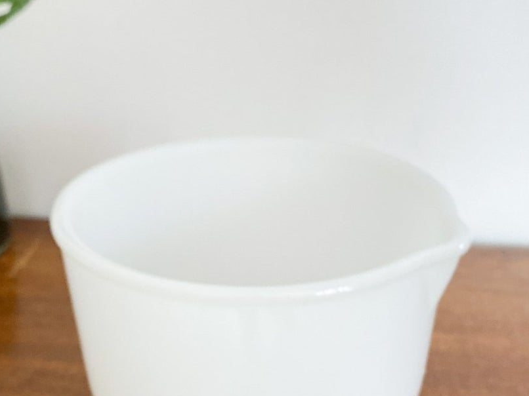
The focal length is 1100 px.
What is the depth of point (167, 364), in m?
0.441
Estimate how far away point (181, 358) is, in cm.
43.7
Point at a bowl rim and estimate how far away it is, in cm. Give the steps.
Location: (269, 290)
Edges: (53, 230), (470, 237)
Apparent span = sqrt((470 - 53)^2 + (237 - 230)^2) = 417 px
True span: about 16.4 cm
Distance = focal length * true span / apparent span = 1100 * 16.4 / 417 = 43.3 cm
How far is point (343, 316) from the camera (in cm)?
42.7
